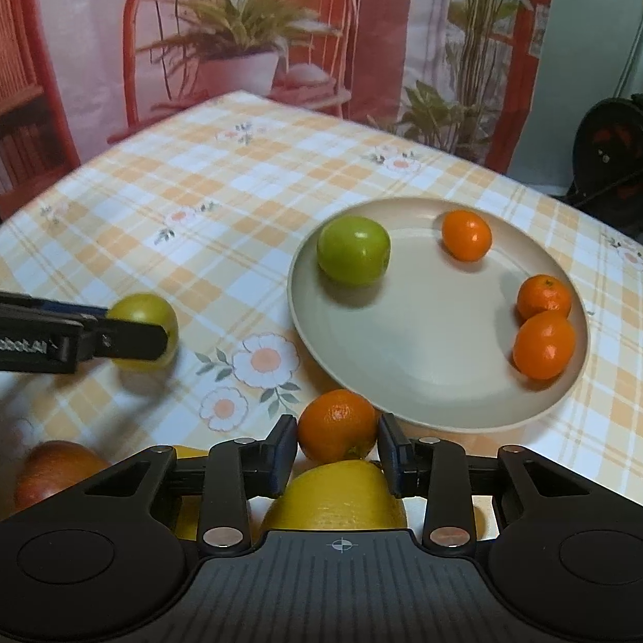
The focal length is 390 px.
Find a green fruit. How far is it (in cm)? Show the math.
Position in the image: (353, 246)
Edge pixels: (317, 250), (390, 250)
Size in pixels = 390 - 317 = 73 px
Physical size ≈ 4.5 cm
Depth = focal length * physical size / size in pixels = 390 * 4.5 / 73 = 24.0 cm
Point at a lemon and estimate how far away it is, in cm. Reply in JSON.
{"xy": [348, 493], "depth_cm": 12.2}
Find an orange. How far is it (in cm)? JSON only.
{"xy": [545, 339], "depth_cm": 19.6}
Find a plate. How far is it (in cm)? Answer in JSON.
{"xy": [422, 342], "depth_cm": 22.9}
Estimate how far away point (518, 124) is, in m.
0.803
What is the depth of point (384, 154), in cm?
39.2
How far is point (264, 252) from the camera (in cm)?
28.0
